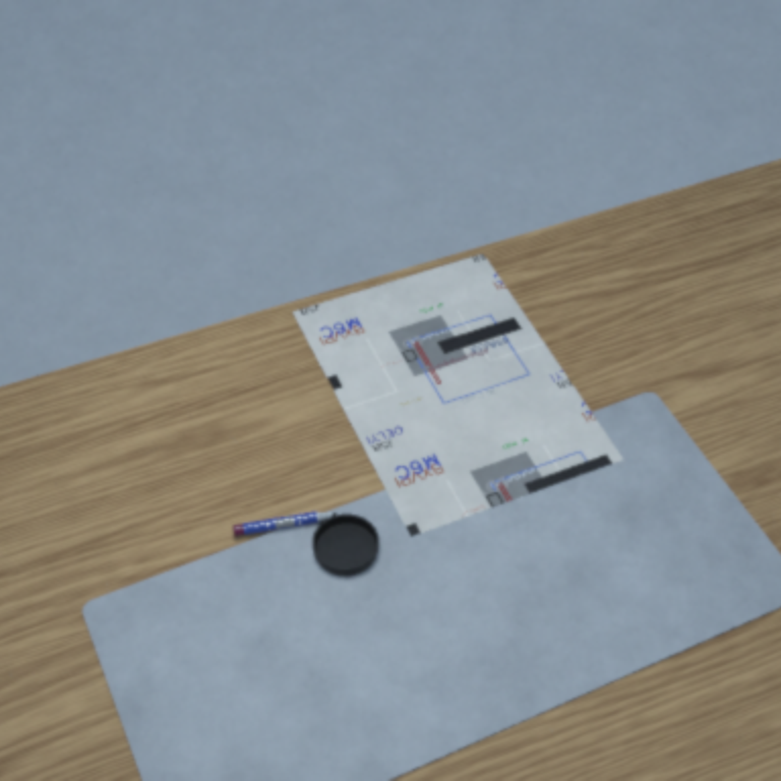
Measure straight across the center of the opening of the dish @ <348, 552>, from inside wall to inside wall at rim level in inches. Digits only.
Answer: 2.1
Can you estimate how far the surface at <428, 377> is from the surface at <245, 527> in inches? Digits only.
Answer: 9.5
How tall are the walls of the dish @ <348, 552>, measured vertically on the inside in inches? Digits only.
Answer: 0.4
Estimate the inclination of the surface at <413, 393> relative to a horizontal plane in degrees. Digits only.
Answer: 0
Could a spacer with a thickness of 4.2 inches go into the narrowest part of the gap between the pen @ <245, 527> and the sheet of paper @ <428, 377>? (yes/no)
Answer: No
